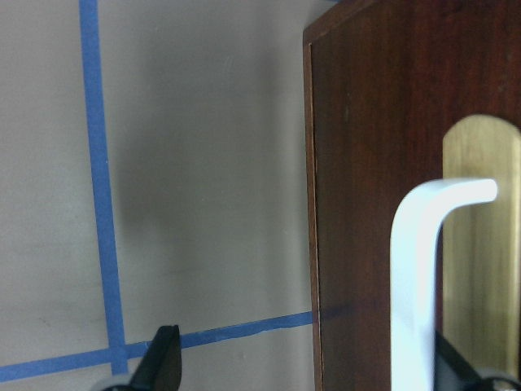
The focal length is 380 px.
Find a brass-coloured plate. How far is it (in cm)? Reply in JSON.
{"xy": [479, 244], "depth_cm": 13.2}
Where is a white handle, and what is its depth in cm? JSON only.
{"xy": [414, 276], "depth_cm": 12.6}
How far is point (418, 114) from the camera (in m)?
0.165
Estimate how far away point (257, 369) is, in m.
0.283
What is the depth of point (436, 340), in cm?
12.7
